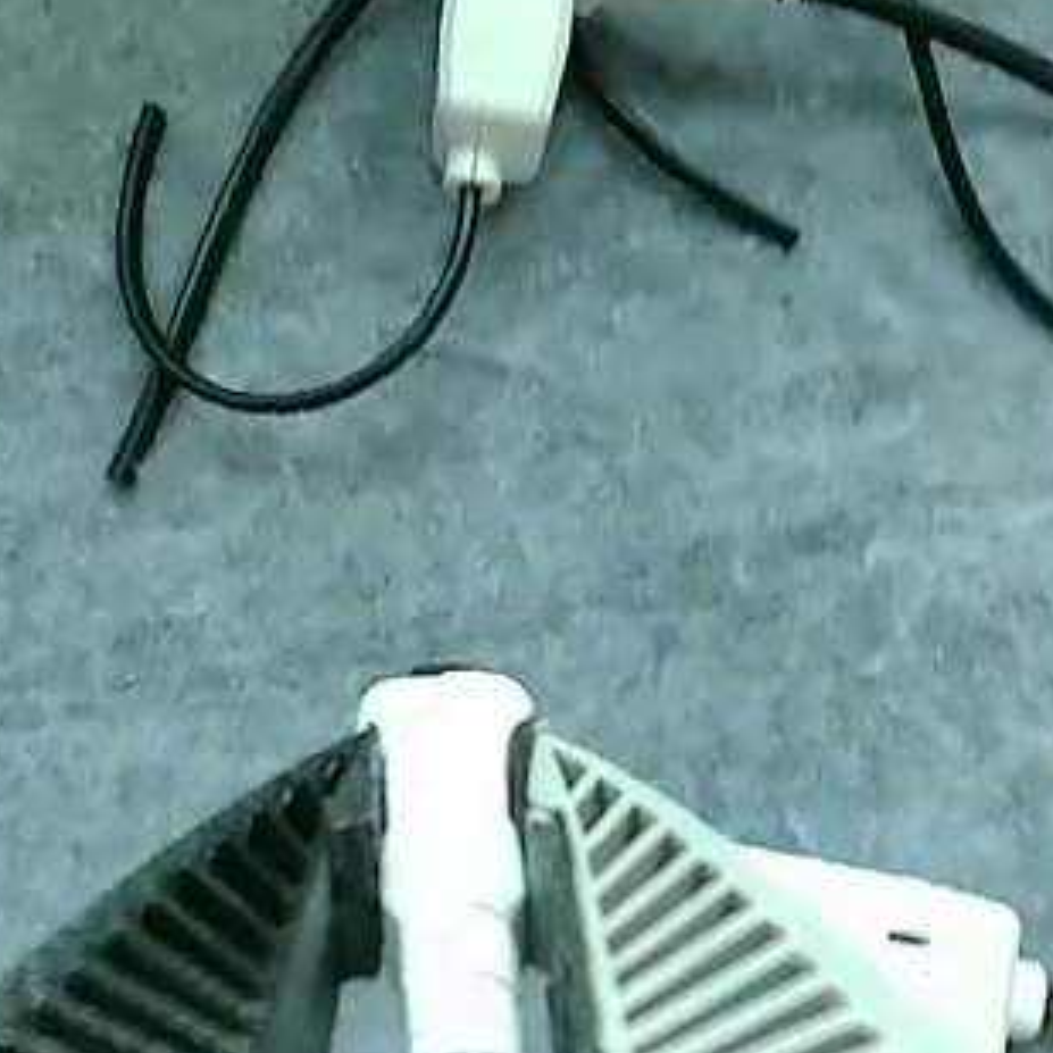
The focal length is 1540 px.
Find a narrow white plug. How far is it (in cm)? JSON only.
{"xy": [444, 730], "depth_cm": 13.7}
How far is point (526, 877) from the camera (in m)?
0.122
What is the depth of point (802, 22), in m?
0.281
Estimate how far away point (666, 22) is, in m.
0.280
